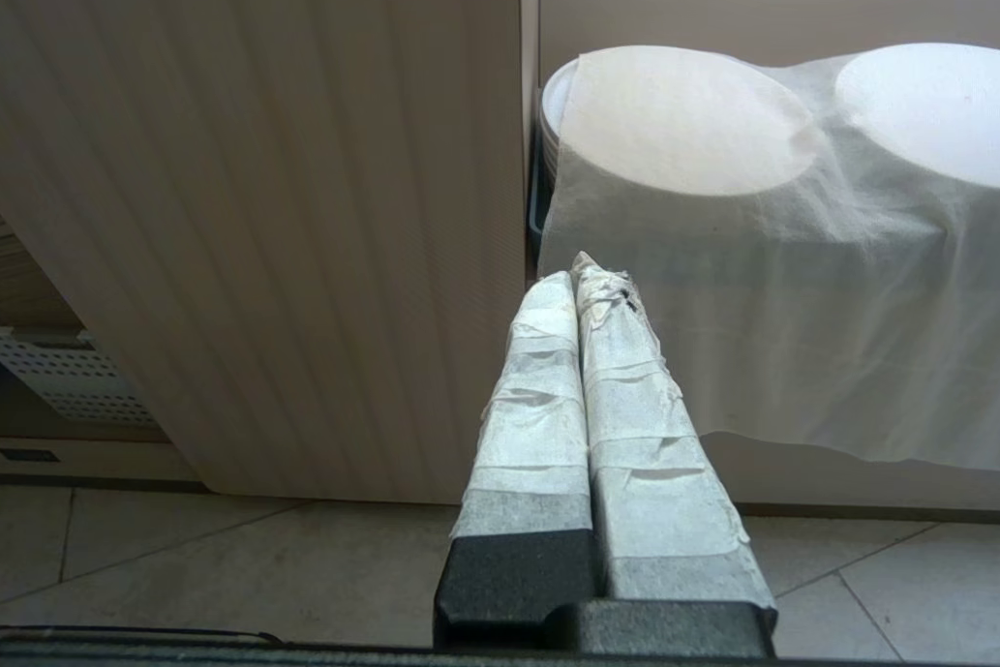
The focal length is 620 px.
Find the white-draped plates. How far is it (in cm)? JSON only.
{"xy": [686, 114], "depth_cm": 52.9}
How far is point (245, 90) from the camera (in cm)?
37.9
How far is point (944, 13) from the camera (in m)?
0.635
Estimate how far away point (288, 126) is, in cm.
39.6
